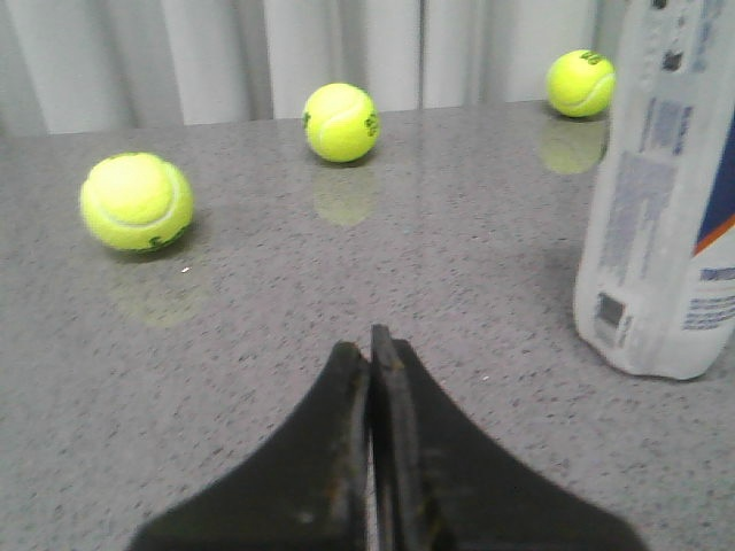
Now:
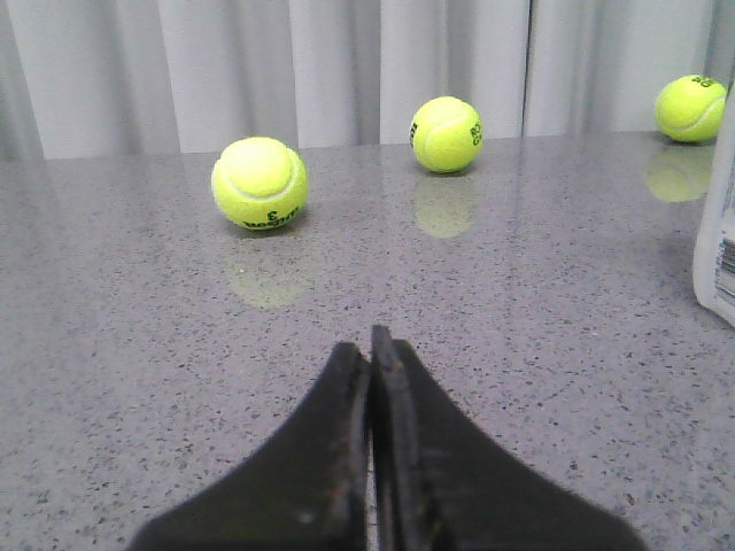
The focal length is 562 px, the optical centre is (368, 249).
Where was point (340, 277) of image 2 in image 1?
[234, 316]
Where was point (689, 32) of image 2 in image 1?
[580, 1]
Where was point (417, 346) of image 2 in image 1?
hidden
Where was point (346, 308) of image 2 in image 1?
[240, 360]
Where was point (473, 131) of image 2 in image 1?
[368, 122]
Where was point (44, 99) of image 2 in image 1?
out of view
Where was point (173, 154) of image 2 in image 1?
[39, 135]
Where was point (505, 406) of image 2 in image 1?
hidden
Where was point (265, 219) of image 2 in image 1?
[148, 245]
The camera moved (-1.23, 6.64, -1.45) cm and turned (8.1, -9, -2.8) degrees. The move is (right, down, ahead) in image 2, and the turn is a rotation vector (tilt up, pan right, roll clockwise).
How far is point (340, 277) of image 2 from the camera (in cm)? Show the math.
Match in image 1: (234, 316)
Lens distortion: small
With the camera's turn undone = (234, 316) rotated by (-8.1, 9, 2.8) degrees = (317, 391)
Parallax in y = 391 - 277 = 114 px
Pixels from centre = 391 - 249 = 142 px
Depth = (focal length * move down - pixels from centre * move ahead) / parallax = (562 * 6.64 - 142 * (-1.45)) / 114 = (3731.68 - (-205.9)) / 114 = 3937.58 / 114 = 34.5 cm
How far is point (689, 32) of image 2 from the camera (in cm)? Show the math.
Match in image 1: (580, 1)
Lens distortion: small
With the camera's turn undone = (580, 1) rotated by (-8.1, 9, 2.8) degrees = (685, 89)
Parallax in y = 89 - 32 = 57 px
Pixels from centre = 89 - 249 = -160 px
Depth = (focal length * move down - pixels from centre * move ahead) / parallax = (562 * 6.64 - (-160) * (-1.45)) / 57 = (3731.68 - 232) / 57 = 3499.68 / 57 = 61.4 cm
